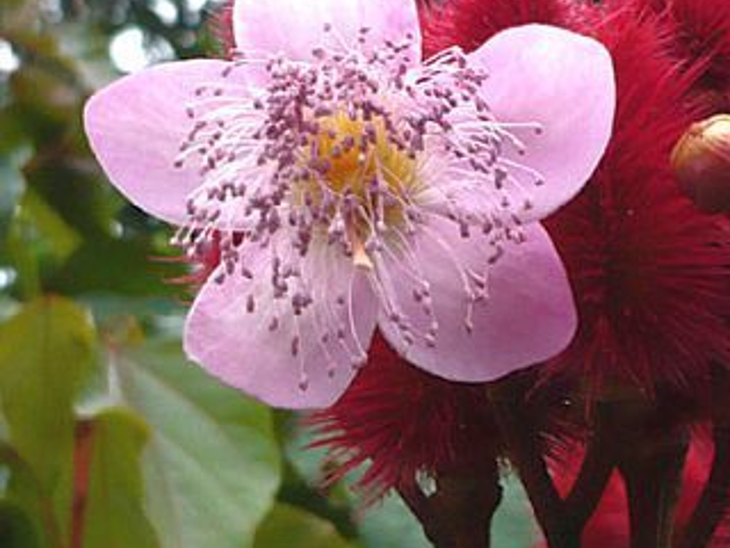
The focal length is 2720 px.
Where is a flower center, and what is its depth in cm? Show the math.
Location: (350, 186)
Edges: (195, 190), (541, 181)
Size in pixels = √((541 - 195)² + (190 - 181)²) = 346 px
True size ≈ 3.4 cm
Depth = focal length · true size / size in pixels = 2720 · 3.4 / 346 = 26.7 cm
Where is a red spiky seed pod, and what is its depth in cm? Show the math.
Location: (646, 243)
Edges: (633, 19), (651, 393)
Size in pixels = √((651 - 633)² + (393 - 19)²) = 374 px
True size ≈ 3.6 cm
Depth = focal length · true size / size in pixels = 2720 · 3.6 / 374 = 26.2 cm
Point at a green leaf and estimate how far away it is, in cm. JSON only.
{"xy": [199, 485], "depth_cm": 37.0}
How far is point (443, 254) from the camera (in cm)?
26.8
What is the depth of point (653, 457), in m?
0.275
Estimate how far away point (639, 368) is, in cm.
26.3
